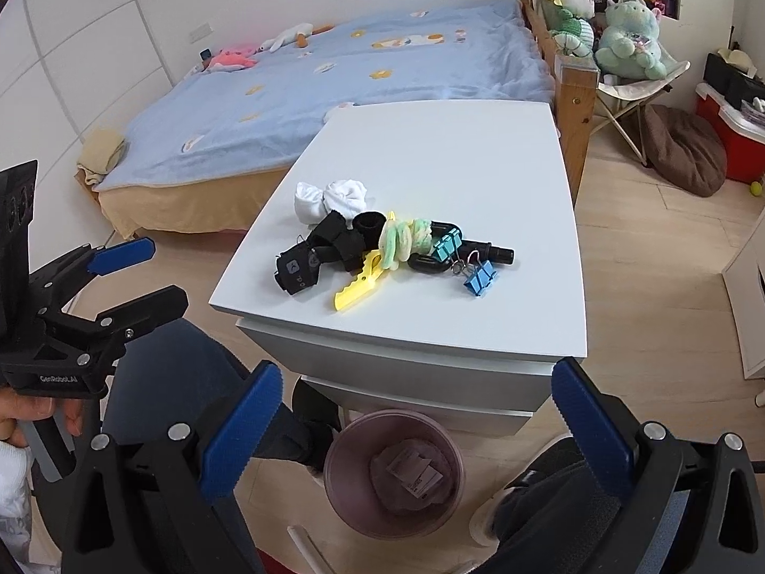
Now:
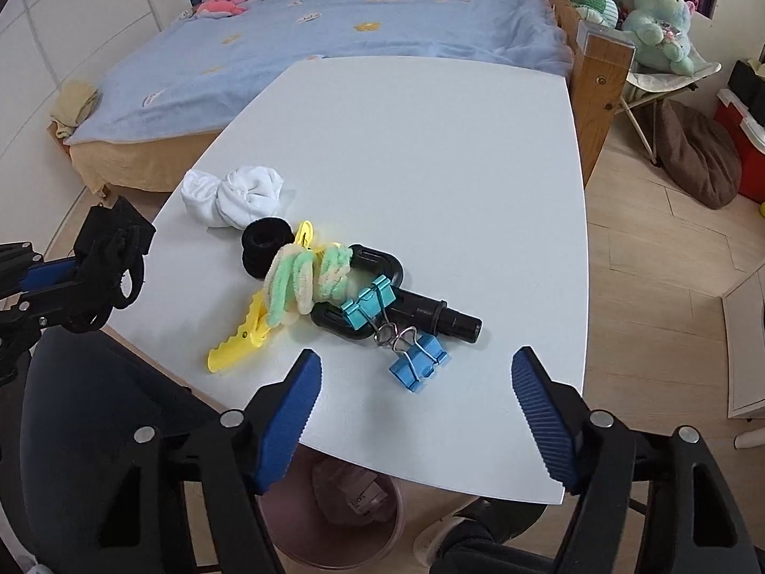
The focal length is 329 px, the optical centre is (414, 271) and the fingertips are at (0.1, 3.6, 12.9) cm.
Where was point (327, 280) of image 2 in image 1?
[419, 236]
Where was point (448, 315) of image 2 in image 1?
[493, 250]
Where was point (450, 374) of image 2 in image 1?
[500, 286]
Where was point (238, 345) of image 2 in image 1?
[359, 287]
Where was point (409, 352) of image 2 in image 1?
[476, 271]
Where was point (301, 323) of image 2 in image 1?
[399, 270]
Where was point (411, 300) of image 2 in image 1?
[470, 244]
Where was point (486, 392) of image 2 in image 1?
[523, 292]
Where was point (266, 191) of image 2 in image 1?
[357, 195]
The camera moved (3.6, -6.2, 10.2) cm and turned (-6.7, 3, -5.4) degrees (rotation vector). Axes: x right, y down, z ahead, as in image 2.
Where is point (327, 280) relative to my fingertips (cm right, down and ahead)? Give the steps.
In image 1: (419, 236)
Lens distortion: small
With the camera's turn undone = (419, 236) rotated by (6.7, -3, 5.4) degrees = (407, 196)
Parallax in y = 196 - 280 = -84 px
Pixels from centre = 196 - 271 = -75 px
Depth = (focal length · move down - pixels from centre · move ahead) / parallax = (329 · (-6.2) - (-75) · 10.2) / (-84) = (-2039.8 - (-765)) / (-84) = -1274.8 / (-84) = 15.2 cm
Right of the camera = (x - centre x) · depth / focal length = (327 - 414) · 15.2 / 329 = -4.0 cm
Down from the camera = (y - centre y) · depth / focal length = (280 - 271) · 15.2 / 329 = 0.4 cm
From the fingertips = (right, down, depth) - fingertips = (-4.0, 0.4, 15.2) - (0.1, 3.6, 12.9) = (-4.1, -3.2, 2.3) cm
Is that point where the fingertips would close? no
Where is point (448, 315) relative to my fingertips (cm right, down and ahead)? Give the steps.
In image 1: (493, 250)
Lens distortion: small
With the camera's turn undone = (493, 250) rotated by (6.7, -3, 5.4) degrees = (479, 218)
Parallax in y = 218 - 315 = -97 px
Pixels from centre = 218 - 271 = -53 px
Depth = (focal length · move down - pixels from centre · move ahead) / parallax = (329 · (-6.2) - (-53) · 10.2) / (-97) = (-2039.8 - (-540.6)) / (-97) = -1499.2 / (-97) = 15.5 cm
Right of the camera = (x - centre x) · depth / focal length = (448 - 414) · 15.5 / 329 = 1.6 cm
Down from the camera = (y - centre y) · depth / focal length = (315 - 271) · 15.5 / 329 = 2.1 cm
From the fingertips = (right, down, depth) - fingertips = (1.6, 2.1, 15.5) - (0.1, 3.6, 12.9) = (1.5, -1.5, 2.6) cm
Is that point where the fingertips would close? no
